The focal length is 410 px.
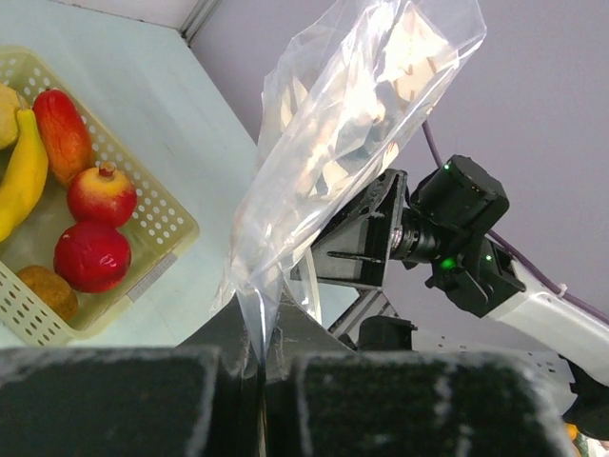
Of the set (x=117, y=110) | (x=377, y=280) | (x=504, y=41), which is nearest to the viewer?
(x=377, y=280)

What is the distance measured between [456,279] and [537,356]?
231 millimetres

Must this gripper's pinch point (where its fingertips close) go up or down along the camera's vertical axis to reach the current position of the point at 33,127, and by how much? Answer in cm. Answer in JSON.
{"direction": "up", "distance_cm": 12.6}

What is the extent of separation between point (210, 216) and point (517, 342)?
61.7 cm

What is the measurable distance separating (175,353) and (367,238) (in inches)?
12.40

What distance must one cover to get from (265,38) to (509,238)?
0.623 m

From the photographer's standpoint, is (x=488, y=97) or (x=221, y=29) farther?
(x=221, y=29)

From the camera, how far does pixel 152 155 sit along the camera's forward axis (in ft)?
2.002

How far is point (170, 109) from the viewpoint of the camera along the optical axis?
704 millimetres

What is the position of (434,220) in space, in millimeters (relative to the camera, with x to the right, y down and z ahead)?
(124, -8, 407)

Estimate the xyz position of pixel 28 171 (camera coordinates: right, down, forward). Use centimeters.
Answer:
(-28.6, -5.9, 39.8)

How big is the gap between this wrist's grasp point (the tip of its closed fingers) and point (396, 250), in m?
0.265

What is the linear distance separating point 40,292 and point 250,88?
69.7 cm

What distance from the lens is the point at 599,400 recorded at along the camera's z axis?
1.617ft

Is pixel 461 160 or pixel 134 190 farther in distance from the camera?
pixel 134 190

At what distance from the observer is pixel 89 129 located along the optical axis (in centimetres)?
45.8

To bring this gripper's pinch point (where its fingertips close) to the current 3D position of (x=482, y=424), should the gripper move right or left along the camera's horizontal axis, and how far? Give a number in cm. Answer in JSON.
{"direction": "right", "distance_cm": 2.8}

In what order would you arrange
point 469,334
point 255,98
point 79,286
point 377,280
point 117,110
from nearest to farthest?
1. point 377,280
2. point 79,286
3. point 117,110
4. point 469,334
5. point 255,98

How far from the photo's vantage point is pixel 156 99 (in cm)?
68.9

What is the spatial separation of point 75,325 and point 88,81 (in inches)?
15.36

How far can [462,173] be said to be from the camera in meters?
0.383

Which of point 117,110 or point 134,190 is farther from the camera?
point 117,110

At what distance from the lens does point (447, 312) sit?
0.852 meters

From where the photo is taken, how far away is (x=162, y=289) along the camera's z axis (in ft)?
1.624

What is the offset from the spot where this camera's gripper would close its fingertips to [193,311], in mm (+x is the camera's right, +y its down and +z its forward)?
(-128, 87, 365)

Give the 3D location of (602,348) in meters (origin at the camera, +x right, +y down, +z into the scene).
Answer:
(0.320, 0.130, 0.467)

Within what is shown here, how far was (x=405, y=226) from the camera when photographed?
39.9cm
